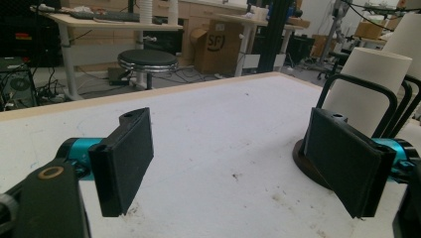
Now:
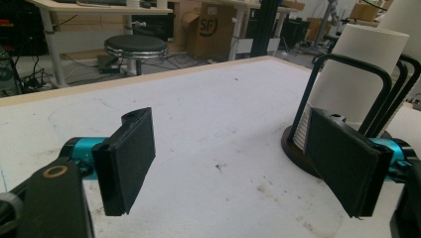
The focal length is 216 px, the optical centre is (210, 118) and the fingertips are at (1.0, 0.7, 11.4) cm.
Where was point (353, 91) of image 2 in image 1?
[362, 108]
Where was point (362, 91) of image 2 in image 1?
[370, 109]
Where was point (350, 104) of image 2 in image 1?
[358, 120]
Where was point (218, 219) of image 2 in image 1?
[238, 224]
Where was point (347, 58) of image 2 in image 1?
[355, 78]
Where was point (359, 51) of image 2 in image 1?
[366, 72]
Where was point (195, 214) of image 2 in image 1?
[216, 219]
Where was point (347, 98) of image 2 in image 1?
[355, 115]
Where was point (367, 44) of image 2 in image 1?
[374, 66]
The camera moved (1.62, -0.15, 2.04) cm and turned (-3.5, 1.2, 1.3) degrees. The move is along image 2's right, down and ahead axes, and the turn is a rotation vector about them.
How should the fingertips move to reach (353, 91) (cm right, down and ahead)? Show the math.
In image 1: (362, 108)
Lens distortion: small
Corrected for the turn = (362, 108) rotated by (3.5, -1.2, -1.3) degrees = (356, 92)
Shift in x = 356 - 353 = 3 px, too small to triangulate
Depth ≈ 21.4 cm
Right of the camera = (x - centre x) × depth / focal length = (353 - 210) × 21.4 / 216 = 14.2 cm
Down from the camera = (y - centre y) × depth / focal length = (91 - 118) × 21.4 / 216 = -2.7 cm
Offset = (right, down, depth) - fingertips = (14.2, -2.7, 21.4) - (1.0, 0.7, 11.4) = (13.2, -3.4, 10.0) cm
If I closed now, would that point be between the fingertips? no
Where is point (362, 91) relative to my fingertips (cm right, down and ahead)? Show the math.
In image 1: (370, 109)
Lens distortion: small
Corrected for the turn = (370, 109) rotated by (3.5, -1.2, -1.3) degrees = (363, 92)
Shift in x = 363 - 362 = 1 px, too small to triangulate
Depth ≈ 21.2 cm
Right of the camera ≈ 15.1 cm
Down from the camera ≈ -2.7 cm
Offset = (right, down, depth) - fingertips = (15.1, -2.7, 21.2) - (1.0, 0.7, 11.4) = (14.1, -3.4, 9.8) cm
If I closed now, would that point be between the fingertips? no
